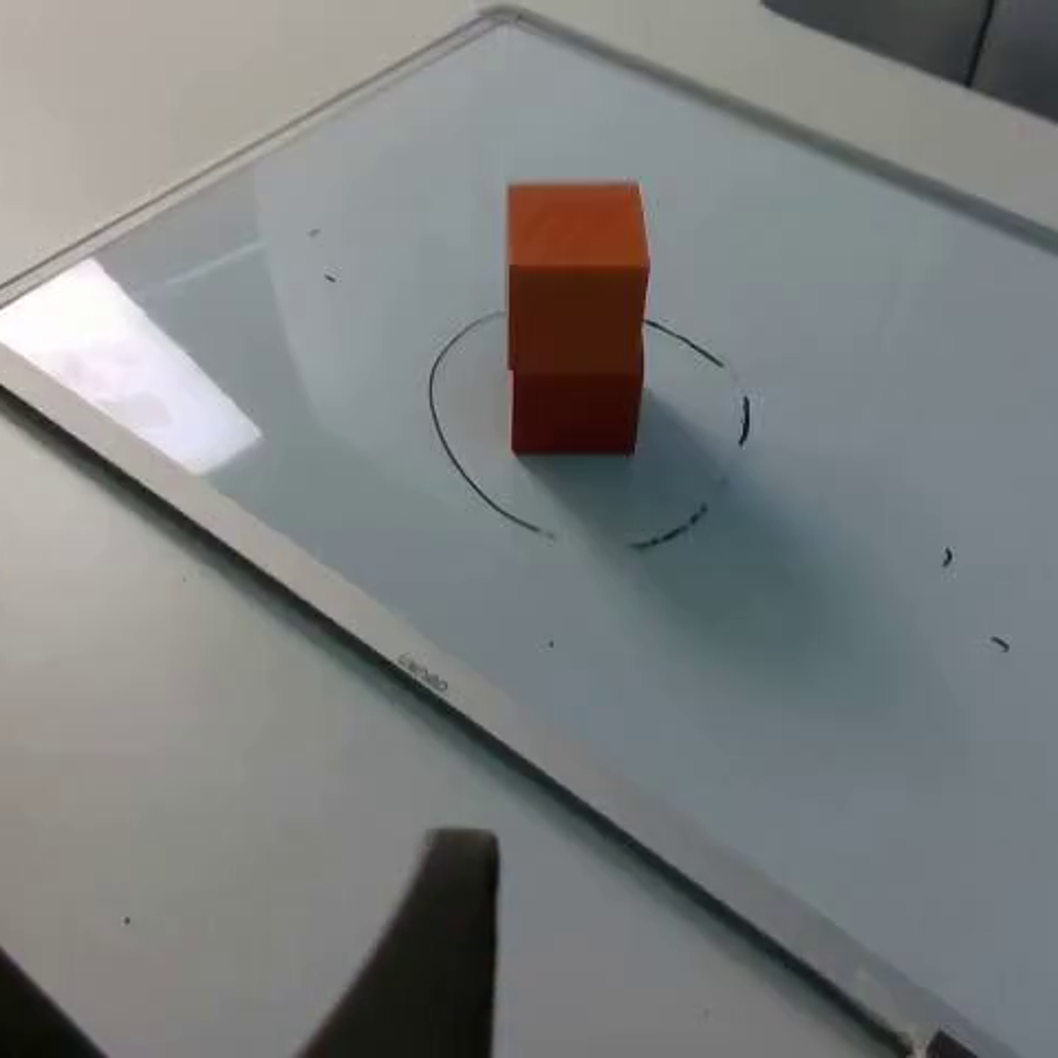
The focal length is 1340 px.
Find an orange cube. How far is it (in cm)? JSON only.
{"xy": [576, 267], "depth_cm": 46.5}
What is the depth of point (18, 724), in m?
0.469
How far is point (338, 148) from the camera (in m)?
0.696
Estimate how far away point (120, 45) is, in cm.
76.9
